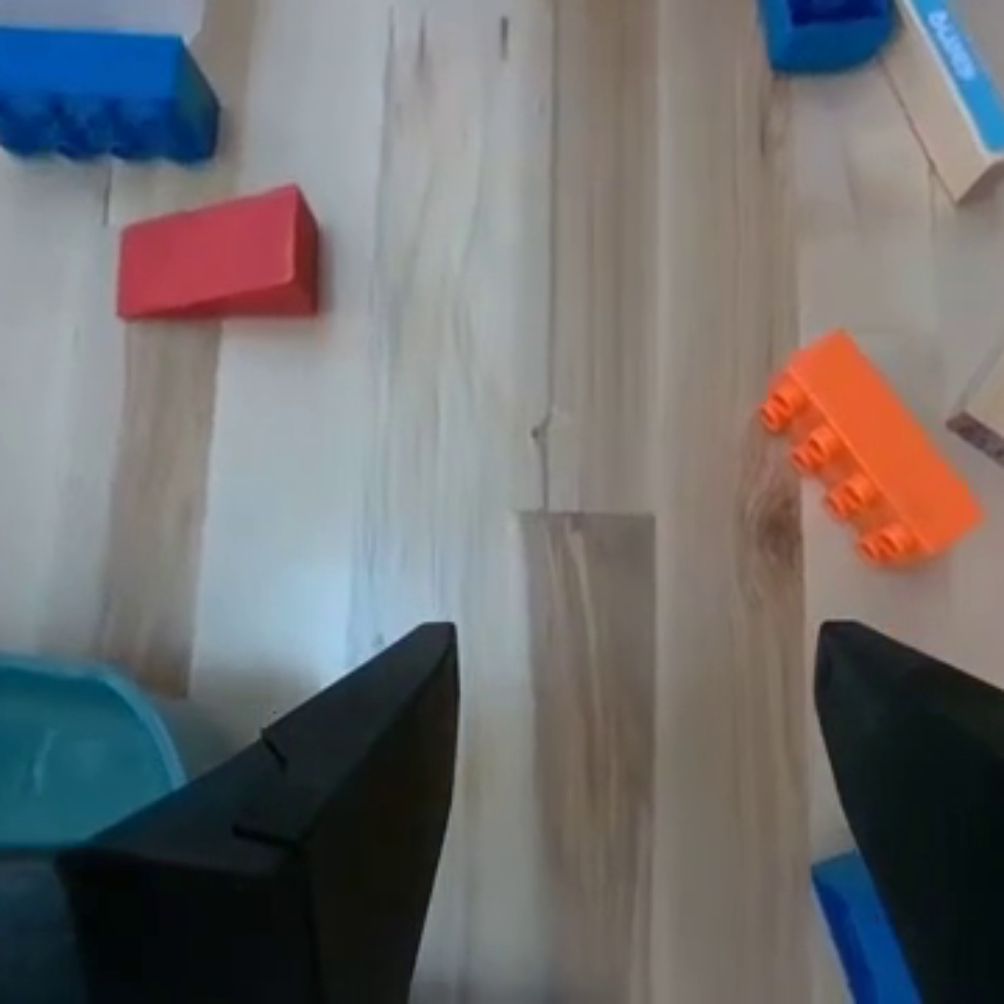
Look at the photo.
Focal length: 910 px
To centre the blue block located at x=82, y=96, which direction would be counterproductive to pan, right or left?
Answer:
right
Suppose someone exchanges the positions of the red block located at x=218, y=260 and the small orange plastic brick located at x=863, y=447; where would the small orange plastic brick located at x=863, y=447 sit relative to the red block located at x=218, y=260 in the photo, left or right?
Answer:
left
If a tool sweeps the small orange plastic brick located at x=863, y=447 leftward in the camera image, does the small orange plastic brick located at x=863, y=447 get closer to the blue block located at x=82, y=96?
Answer:
yes
Sweeping sideways from the photo's centre, which direction gets you to the edge without ever passing the red block located at x=218, y=260, left or right?
Answer:
right
If you rotated this photo by 180 degrees, would the red block located at x=218, y=260 be the higher of the two, compared with the small orange plastic brick located at x=863, y=447?
Answer:
no
